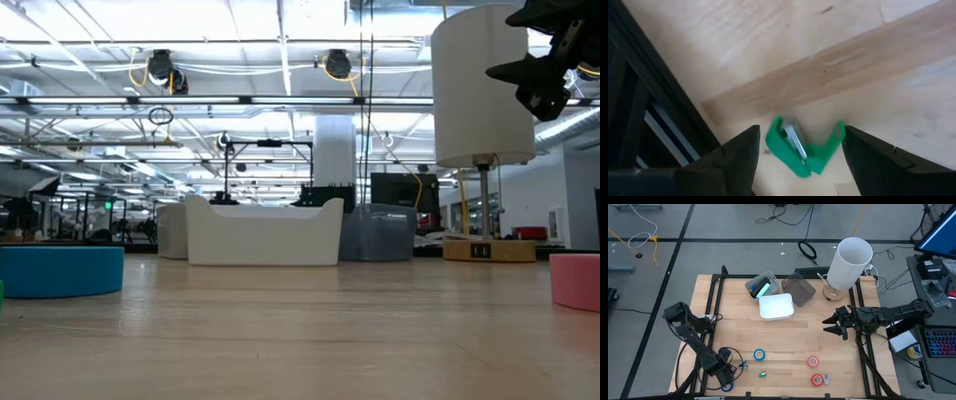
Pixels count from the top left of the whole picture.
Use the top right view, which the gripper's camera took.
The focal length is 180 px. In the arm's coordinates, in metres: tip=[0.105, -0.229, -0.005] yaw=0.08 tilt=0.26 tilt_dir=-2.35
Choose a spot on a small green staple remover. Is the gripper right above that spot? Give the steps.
Small green staple remover: at (801, 148)
Spot straight below the gripper: (799, 130)
Error right in the picture ≈ 0.002 m
Error up in the picture ≈ -0.009 m
Picture right, in the arm's axes = (cos(yaw), sin(yaw)) = (cos(0.08), sin(0.08)) = (0.997, 0.080)
Picture up, in the arm's axes = (-sin(yaw), cos(yaw)) = (-0.080, 0.997)
Move = error right × picture right + error up × picture up = 0.002 × (0.997, 0.080) + (-0.009) × (-0.080, 0.997) = (0.003, -0.009) m
New position = tip + move = (0.105, -0.229) + (0.003, -0.009) = (0.108, -0.238) m
Distance to move = √(0.003² + (-0.009)²) = 0.009 m
Lined up (within 0.02 m)? 0.009 < 0.02, so yes
